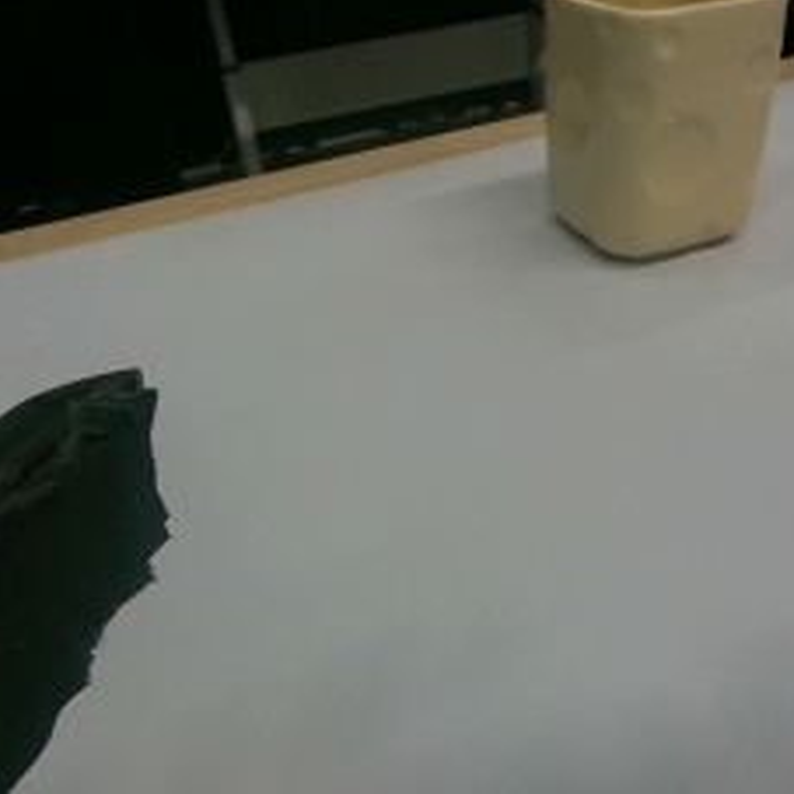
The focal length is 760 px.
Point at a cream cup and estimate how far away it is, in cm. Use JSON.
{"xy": [662, 103], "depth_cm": 30.9}
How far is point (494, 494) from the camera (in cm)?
24.4
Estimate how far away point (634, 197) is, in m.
0.335
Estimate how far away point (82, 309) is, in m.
0.357
